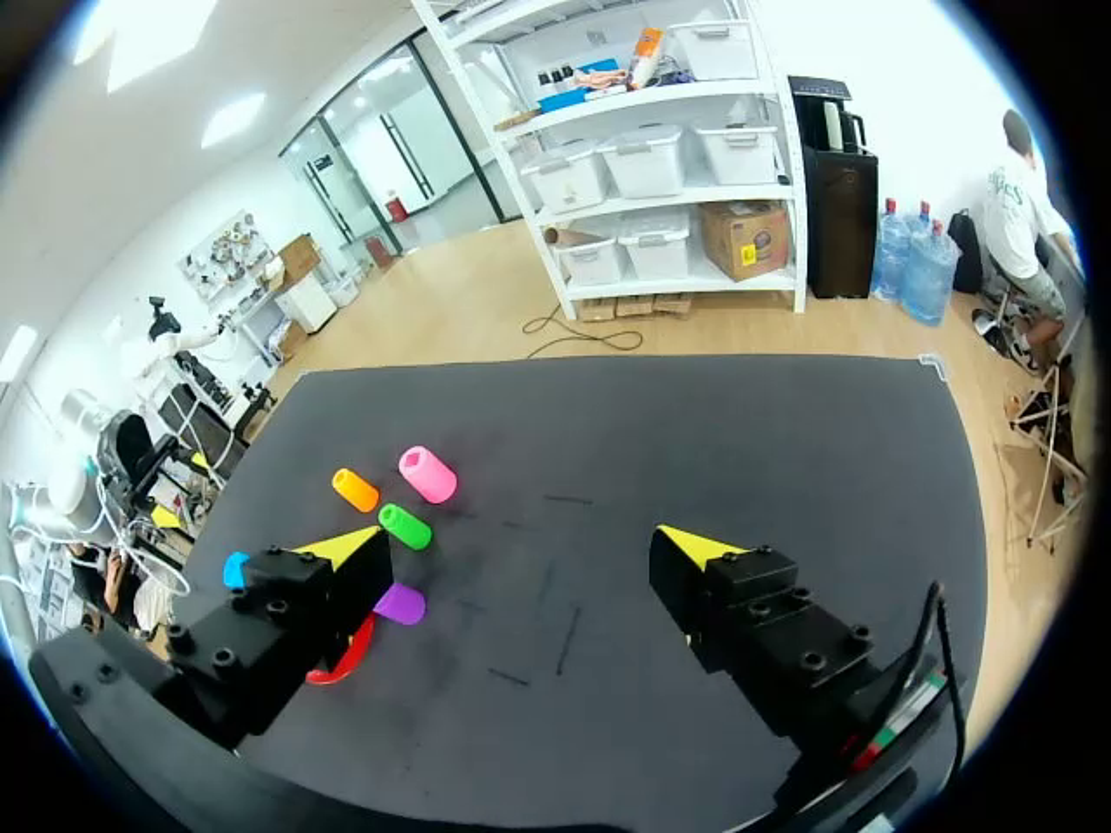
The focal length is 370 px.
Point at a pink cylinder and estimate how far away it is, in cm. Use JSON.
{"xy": [429, 474], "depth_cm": 34.5}
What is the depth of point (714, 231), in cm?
123.0
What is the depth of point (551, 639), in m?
0.236
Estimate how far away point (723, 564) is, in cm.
7.6
